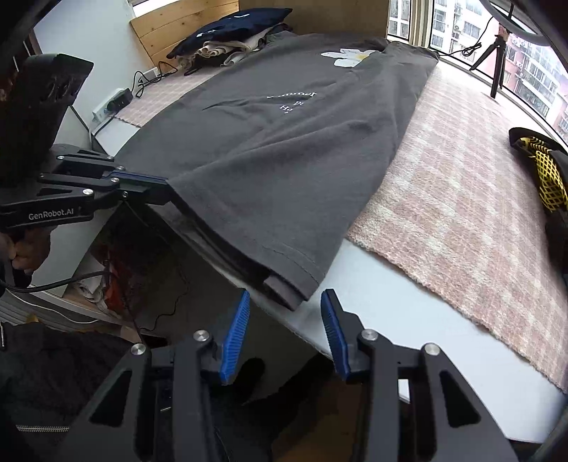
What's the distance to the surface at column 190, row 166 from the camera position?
Measured from the camera, the surface at column 190, row 166 is 18.6 cm away.

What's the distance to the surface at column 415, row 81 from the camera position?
Measured from the camera, the surface at column 415, row 81 is 21.8 cm away.

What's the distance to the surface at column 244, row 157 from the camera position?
Measured from the camera, the surface at column 244, row 157 is 15.0 cm away.

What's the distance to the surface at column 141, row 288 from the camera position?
Measured from the camera, the surface at column 141, row 288 is 84.9 cm away.

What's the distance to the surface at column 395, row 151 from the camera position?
Measured from the camera, the surface at column 395, row 151 is 16.3 cm away.

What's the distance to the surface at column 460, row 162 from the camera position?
Measured from the camera, the surface at column 460, row 162 is 15.7 cm away.

